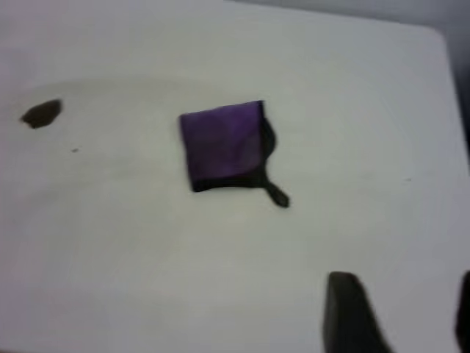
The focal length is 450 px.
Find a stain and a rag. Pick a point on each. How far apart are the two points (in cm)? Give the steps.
Stain: pixel (42, 113), depth ≈ 59.3 cm
Rag: pixel (224, 143), depth ≈ 57.5 cm
Gap in the image plane ≈ 24.3 cm
Depth gap = 59.3 - 57.5 = 1.8 cm
Distance = √(gap in the image plane² + depth gap²) = √(24.3² + 1.8²) = 24.4 cm
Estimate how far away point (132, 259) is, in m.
0.502
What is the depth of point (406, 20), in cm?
73.7
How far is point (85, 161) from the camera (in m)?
0.561
